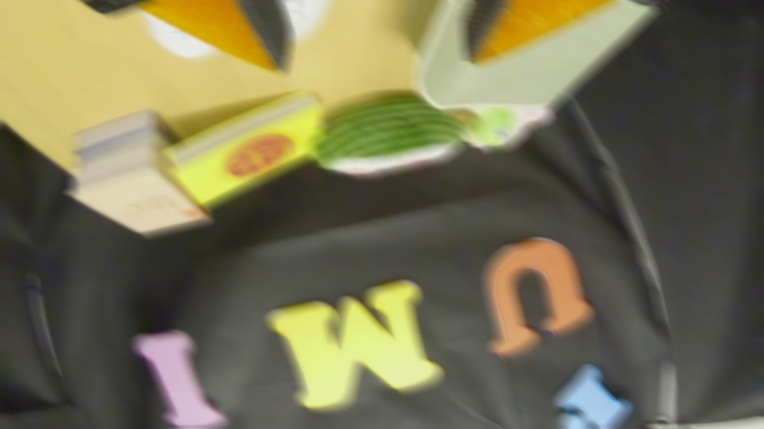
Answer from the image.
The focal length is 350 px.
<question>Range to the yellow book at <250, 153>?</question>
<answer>roughly 57.0 cm</answer>
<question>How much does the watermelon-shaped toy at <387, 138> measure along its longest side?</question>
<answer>roughly 28.7 cm</answer>
